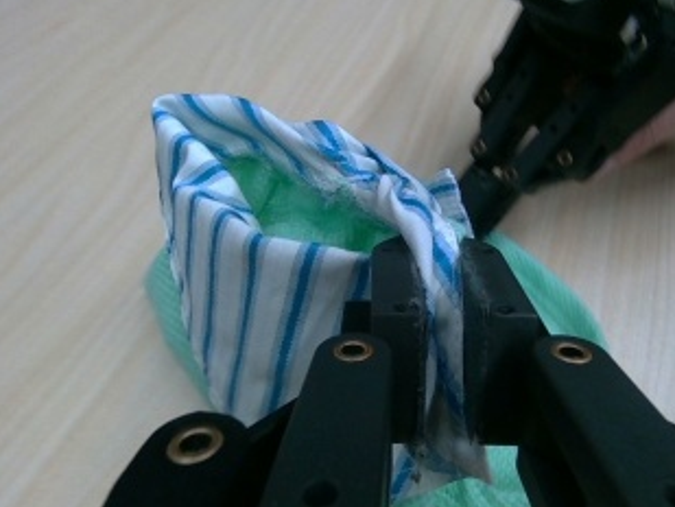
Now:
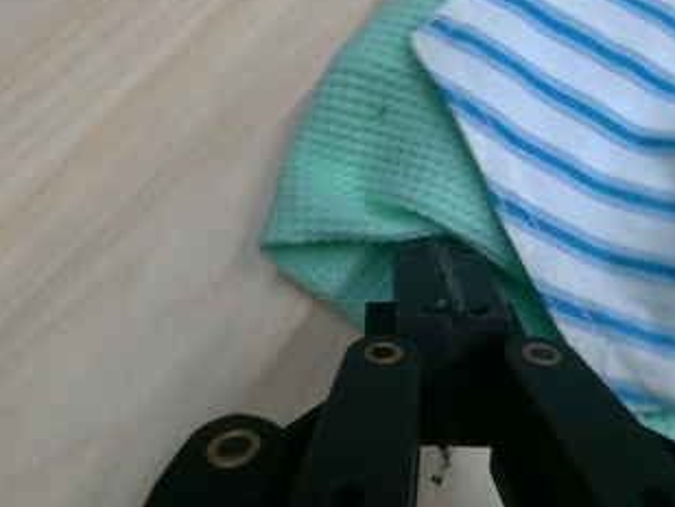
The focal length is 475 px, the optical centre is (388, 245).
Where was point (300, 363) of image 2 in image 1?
out of view
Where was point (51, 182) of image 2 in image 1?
out of view
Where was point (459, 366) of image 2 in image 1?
moved
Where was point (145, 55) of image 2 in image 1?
[78, 400]
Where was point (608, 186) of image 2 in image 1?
hidden
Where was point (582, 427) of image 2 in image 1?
on the gripper
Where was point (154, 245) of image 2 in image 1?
out of view
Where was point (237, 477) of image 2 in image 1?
on the gripper
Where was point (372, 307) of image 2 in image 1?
on the gripper
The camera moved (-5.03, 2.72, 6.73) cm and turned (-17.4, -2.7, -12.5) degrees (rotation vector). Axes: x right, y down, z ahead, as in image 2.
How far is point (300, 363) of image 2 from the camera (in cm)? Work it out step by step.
In image 1: out of view, so can't triangulate
Depth by eye ≈ 10.7 cm
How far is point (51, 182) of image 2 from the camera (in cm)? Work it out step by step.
In image 1: out of view, so can't triangulate
Depth by eye ≈ 11.4 cm
